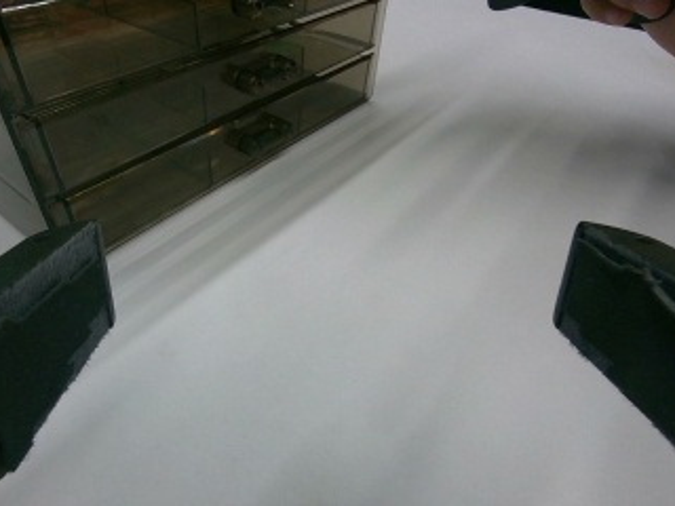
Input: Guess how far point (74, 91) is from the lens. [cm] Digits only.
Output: 14.9
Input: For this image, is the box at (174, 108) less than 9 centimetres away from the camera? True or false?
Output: False
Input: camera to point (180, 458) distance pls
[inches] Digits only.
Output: 5.2
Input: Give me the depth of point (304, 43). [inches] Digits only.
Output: 9.4
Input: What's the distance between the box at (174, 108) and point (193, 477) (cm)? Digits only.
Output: 14.1
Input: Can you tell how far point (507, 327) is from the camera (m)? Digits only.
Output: 0.186
